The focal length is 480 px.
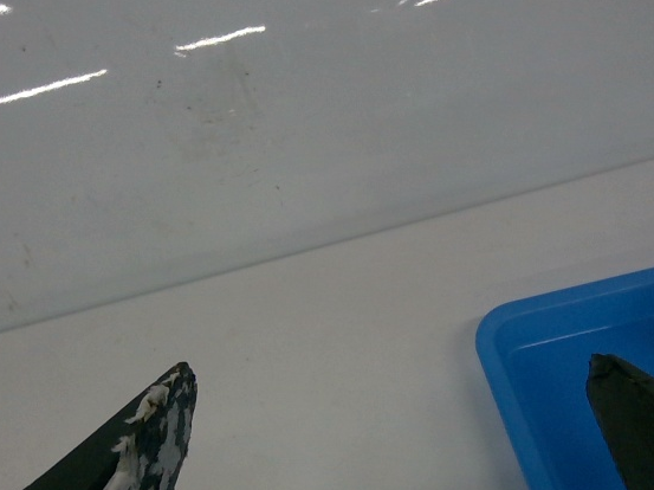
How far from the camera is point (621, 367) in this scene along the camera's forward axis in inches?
3.40

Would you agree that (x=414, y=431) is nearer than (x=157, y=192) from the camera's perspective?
Yes

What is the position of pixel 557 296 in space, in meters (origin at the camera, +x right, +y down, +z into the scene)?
(0.171, 0.038, 0.343)

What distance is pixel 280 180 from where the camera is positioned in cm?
48.2

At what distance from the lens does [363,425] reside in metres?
0.346

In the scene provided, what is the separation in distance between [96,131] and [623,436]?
47.4cm

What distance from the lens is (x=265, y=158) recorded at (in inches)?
18.55

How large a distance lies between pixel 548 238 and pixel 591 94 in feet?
0.508

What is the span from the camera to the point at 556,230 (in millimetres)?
436

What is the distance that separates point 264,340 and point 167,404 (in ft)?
1.145

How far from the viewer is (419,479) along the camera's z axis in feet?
1.009

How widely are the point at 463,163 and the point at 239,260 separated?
0.838ft

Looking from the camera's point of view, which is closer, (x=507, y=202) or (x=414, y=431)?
(x=414, y=431)

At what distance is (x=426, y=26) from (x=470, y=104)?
3.27 inches

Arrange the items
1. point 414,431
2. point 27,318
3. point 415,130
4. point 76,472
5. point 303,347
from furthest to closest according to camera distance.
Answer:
point 27,318
point 415,130
point 303,347
point 414,431
point 76,472

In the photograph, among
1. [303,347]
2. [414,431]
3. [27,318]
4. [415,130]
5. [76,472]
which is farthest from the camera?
[27,318]

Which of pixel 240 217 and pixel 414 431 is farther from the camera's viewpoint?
pixel 240 217

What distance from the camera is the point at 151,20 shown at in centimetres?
41.1

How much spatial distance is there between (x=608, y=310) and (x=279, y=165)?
1.030 feet

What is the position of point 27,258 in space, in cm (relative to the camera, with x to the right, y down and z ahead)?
(-30.7, 1.5, 50.7)

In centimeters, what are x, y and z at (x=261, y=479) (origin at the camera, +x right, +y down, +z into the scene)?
(-4.7, 16.9, 33.7)

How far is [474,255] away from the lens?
43.8cm

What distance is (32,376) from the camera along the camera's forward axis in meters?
0.469
